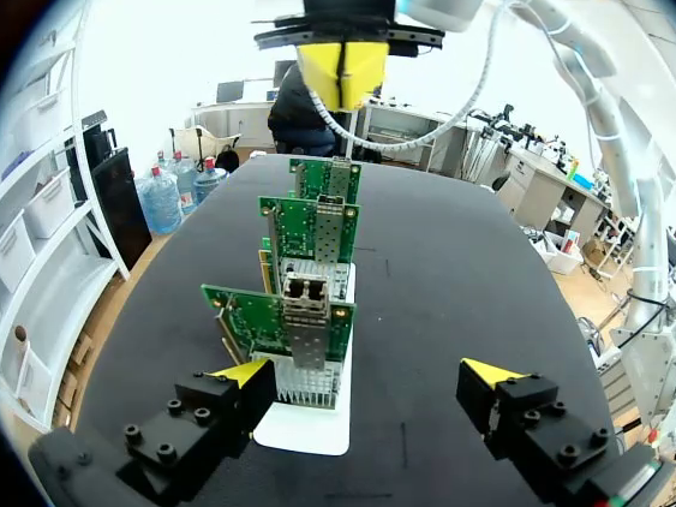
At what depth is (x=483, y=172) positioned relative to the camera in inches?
80.32

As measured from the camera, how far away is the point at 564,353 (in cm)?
22.5

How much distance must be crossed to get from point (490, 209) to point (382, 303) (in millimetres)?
426

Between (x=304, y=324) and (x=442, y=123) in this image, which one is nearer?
(x=304, y=324)

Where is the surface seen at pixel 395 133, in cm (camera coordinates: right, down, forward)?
(57.7, -127.5, 241.5)

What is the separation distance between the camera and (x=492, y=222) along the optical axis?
474 mm

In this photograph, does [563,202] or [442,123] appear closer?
[563,202]

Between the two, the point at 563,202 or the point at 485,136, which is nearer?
the point at 563,202

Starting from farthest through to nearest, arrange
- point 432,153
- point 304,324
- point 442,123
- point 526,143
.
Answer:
point 432,153
point 442,123
point 526,143
point 304,324

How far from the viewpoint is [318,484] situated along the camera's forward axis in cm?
13.6

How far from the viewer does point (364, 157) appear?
86.40 inches

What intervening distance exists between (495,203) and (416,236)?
0.335 meters

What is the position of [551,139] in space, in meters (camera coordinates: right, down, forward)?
(2.453, -1.426, 1.955)

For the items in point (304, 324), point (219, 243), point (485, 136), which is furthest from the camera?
point (485, 136)

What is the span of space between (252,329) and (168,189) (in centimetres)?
177.7

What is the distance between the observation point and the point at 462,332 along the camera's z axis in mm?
261

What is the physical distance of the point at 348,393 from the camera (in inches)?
7.92

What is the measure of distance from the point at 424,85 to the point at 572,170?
173.9 centimetres

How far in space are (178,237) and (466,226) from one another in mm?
520

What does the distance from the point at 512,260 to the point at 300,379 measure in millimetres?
421

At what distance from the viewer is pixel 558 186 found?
1362 mm

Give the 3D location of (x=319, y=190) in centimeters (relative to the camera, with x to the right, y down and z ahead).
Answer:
(-1.7, -5.8, 22.7)

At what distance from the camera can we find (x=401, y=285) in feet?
1.030
